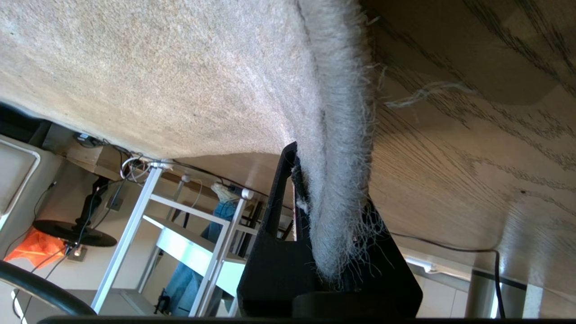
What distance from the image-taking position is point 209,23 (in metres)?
0.166

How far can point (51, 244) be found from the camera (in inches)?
73.79

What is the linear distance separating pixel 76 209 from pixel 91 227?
171 millimetres

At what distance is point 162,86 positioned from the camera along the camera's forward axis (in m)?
0.312

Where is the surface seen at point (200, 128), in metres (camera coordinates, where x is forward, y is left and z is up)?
(0.434, 0.129, 0.056)

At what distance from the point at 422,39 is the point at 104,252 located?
2629 mm

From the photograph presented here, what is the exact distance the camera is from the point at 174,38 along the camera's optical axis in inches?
7.99

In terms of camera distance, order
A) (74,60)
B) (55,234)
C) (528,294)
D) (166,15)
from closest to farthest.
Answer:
(166,15) → (74,60) → (528,294) → (55,234)

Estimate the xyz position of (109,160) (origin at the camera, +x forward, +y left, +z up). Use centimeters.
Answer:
(154.7, 94.5, 3.3)

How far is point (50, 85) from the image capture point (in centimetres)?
53.5

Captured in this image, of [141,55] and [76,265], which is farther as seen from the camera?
[76,265]

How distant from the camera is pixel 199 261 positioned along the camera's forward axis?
4.725 feet

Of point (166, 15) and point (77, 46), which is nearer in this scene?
point (166, 15)

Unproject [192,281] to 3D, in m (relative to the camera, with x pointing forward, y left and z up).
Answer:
(1.457, 0.476, -0.574)

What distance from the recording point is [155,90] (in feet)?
1.090

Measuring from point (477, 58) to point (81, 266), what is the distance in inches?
105.95

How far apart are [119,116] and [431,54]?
61.0cm

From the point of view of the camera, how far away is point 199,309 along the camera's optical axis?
3.681 feet

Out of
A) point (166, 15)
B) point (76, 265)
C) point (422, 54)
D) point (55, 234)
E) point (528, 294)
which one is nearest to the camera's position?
point (422, 54)

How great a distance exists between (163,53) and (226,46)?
7.8 centimetres

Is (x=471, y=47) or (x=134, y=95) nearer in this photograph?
(x=471, y=47)

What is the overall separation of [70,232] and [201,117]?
1.962 m

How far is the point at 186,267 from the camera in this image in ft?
5.055
